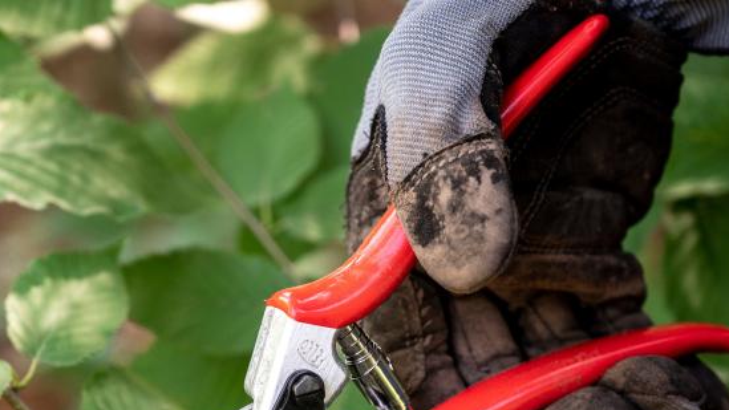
Query: If you measured the red plastic grip at column 389, row 232 with a tape, what would you get along its longest side? Roughly is fine.
Result: About 11 centimetres
Query: Give me the direct distance from the thin branch at column 201, row 158 to the red plastic grip at column 389, row 232. Roughly is fine.
Result: About 22 centimetres
